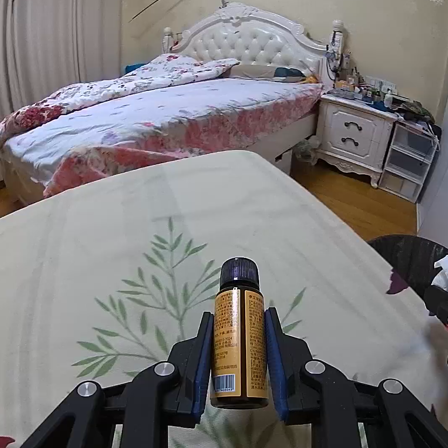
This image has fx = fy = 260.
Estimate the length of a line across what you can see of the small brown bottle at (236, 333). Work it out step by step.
Actual size ≈ 2.1 cm
Endpoints: (213, 333), (264, 333)
Size in pixels = 264 - 213 = 51 px
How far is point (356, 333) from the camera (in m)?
0.17
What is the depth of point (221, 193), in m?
0.29
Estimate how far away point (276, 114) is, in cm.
108.2
